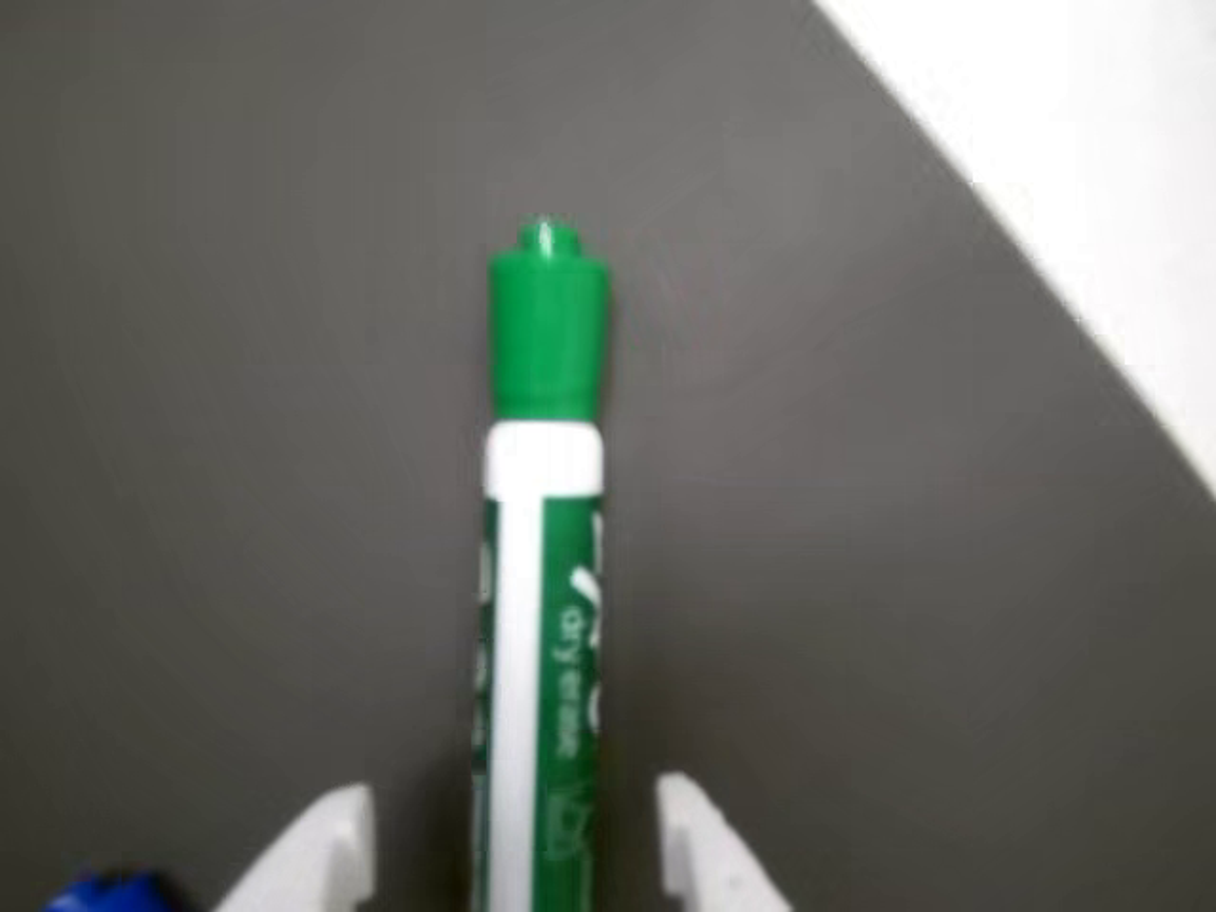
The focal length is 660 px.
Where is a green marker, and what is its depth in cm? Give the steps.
Location: (546, 572)
Edge pixels: (481, 565), (600, 569)
Size in pixels = √((600 - 481)² + (569 - 565)²) = 119 px
Actual size ≈ 1.9 cm
Distance = focal length × actual size / size in pixels = 660 × 1.9 / 119 = 10.5 cm
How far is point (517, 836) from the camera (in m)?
0.102
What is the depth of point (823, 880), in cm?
12.1
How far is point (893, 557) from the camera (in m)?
0.116
